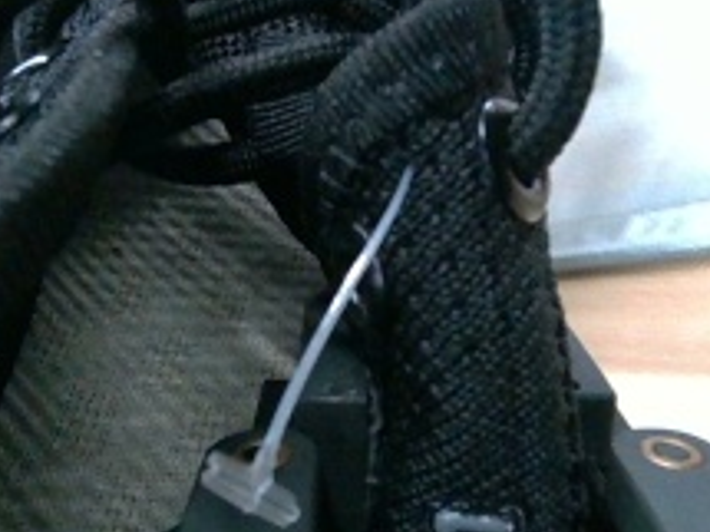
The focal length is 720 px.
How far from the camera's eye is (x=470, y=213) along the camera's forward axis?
0.072 metres

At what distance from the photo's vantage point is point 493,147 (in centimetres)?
7.2

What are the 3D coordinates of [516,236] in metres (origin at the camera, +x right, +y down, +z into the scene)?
(0.016, -0.003, 0.072)

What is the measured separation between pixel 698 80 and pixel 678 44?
0.041 meters

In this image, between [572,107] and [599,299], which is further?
[599,299]

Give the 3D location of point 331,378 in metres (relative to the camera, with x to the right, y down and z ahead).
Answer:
(-0.002, 0.012, 0.077)

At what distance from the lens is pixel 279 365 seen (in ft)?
0.474

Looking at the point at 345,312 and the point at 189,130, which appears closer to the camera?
the point at 345,312

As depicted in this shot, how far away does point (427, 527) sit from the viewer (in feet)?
0.229

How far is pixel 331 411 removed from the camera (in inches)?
2.90

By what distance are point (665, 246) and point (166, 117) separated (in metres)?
0.254

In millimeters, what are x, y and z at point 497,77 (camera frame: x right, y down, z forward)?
(14, -19, 73)

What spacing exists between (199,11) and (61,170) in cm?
3.4

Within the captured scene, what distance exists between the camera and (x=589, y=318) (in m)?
0.301

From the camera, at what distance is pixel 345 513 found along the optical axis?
74mm

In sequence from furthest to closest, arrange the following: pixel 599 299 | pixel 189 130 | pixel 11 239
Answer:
pixel 599 299 > pixel 189 130 > pixel 11 239

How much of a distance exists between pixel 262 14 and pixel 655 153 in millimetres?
288

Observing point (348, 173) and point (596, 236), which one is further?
point (596, 236)

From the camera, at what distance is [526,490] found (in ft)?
0.225

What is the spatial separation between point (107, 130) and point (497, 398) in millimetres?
51

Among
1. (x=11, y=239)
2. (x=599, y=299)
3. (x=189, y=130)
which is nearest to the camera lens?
(x=11, y=239)

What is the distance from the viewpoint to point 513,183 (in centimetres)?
7.2

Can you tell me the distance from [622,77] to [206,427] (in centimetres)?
34.3
